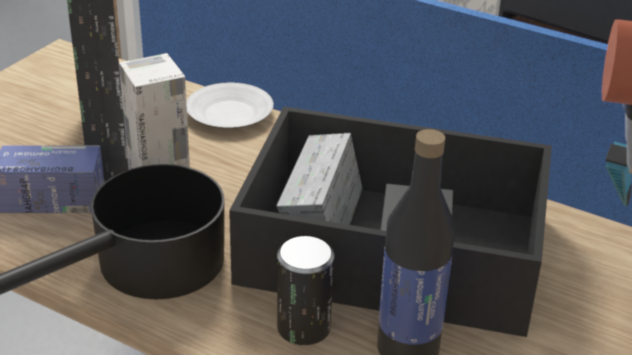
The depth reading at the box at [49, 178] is five feet.
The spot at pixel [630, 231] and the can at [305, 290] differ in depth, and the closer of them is the can at [305, 290].
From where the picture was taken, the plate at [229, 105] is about six feet away.
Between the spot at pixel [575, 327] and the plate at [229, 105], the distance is two feet.
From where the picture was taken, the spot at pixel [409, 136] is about five feet away.
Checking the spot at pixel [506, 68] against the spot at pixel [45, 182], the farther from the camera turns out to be the spot at pixel [506, 68].
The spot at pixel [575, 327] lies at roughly four feet from the camera.
